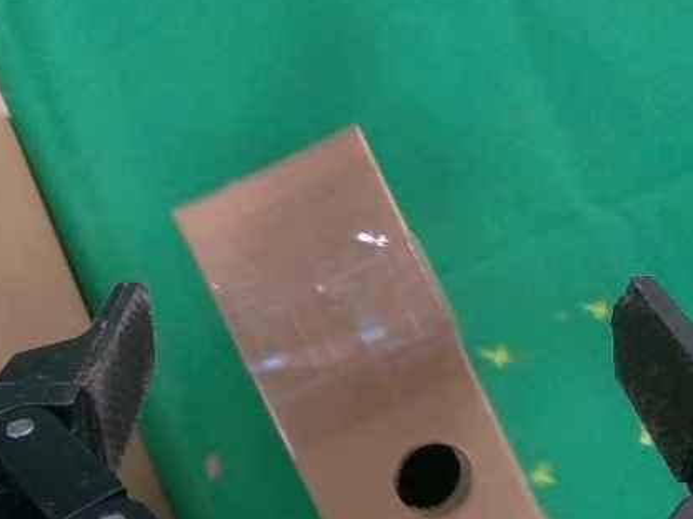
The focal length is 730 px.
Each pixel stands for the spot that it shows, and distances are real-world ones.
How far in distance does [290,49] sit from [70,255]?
169mm

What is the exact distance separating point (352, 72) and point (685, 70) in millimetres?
190

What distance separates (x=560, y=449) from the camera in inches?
17.02

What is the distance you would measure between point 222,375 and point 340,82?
7.08 inches

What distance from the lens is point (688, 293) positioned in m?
0.425

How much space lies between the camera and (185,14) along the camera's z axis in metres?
0.395

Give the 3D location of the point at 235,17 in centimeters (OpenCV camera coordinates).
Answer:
(-6.1, -13.3, 39.7)

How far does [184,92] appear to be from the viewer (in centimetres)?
39.9

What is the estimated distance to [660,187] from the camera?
1.375 feet

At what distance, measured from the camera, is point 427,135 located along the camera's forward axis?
409 millimetres

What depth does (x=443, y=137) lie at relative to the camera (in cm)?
40.9

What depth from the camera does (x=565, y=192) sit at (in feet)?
1.366

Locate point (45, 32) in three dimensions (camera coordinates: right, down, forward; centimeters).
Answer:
(-16.4, -12.4, 39.2)

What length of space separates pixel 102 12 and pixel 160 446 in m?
0.247
